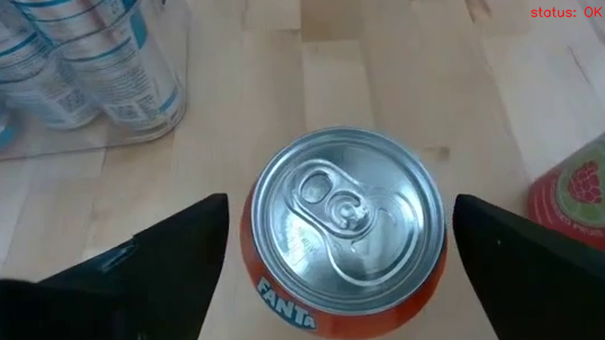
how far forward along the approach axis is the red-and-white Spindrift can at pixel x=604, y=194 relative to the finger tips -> roughly 4.7 cm
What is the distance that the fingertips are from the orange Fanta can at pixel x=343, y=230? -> roughly 1.0 cm
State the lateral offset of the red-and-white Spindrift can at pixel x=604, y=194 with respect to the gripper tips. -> right 12.6 cm
